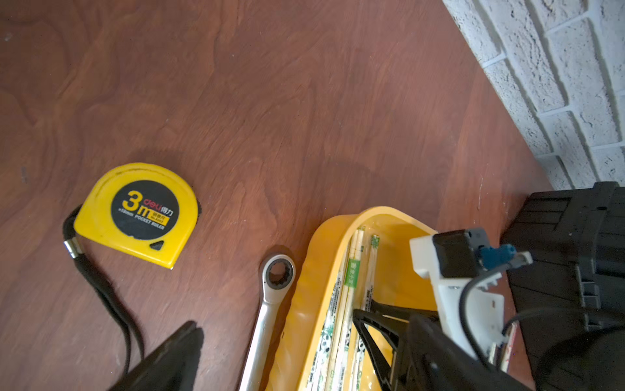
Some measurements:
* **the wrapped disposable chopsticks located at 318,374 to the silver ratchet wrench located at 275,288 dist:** 3.9 inches
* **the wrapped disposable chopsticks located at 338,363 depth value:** 9.0 inches
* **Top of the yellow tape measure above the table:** 1.1 inches
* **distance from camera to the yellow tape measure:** 5.3 inches
